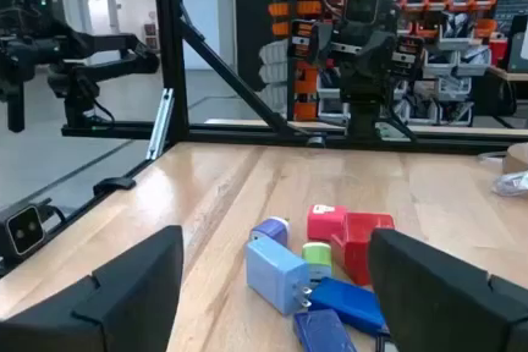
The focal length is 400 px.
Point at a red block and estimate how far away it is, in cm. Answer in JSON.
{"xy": [351, 242], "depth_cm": 36.6}
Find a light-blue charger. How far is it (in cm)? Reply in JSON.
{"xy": [278, 270], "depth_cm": 32.4}
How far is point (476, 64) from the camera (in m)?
1.946
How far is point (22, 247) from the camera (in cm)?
42.1
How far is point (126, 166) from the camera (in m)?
0.800
